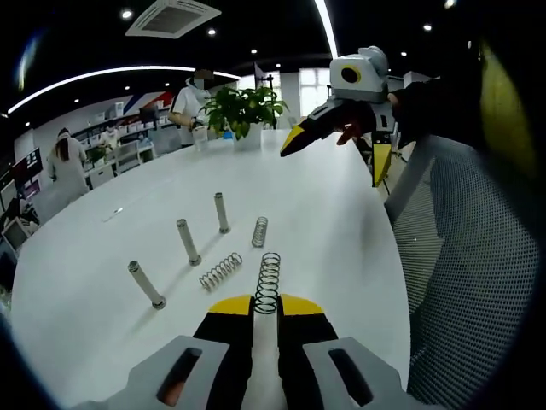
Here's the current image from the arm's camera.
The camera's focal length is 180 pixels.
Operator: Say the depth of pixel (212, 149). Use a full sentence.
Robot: In this image, the depth of pixel (212, 149) is roughly 36.9 inches.
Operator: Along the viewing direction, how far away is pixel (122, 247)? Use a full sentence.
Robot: Pixel (122, 247) has a depth from the camera of 8.9 inches.
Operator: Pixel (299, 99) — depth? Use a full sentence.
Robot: Seen from the camera, pixel (299, 99) lies at a depth of 180.6 inches.
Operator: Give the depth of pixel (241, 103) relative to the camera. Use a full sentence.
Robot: The image puts pixel (241, 103) at a depth of 27.0 inches.
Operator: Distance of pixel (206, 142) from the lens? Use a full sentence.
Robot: Seen from the camera, pixel (206, 142) lies at a depth of 36.0 inches.
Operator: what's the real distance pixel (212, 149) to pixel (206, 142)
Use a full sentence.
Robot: A string stretched from pixel (212, 149) to pixel (206, 142) would measure 2.2 inches.
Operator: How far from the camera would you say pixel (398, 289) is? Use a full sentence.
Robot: Pixel (398, 289) sits 5.7 inches from the camera.
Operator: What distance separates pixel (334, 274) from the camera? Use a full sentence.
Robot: Seen from the camera, pixel (334, 274) lies at a depth of 7.0 inches.
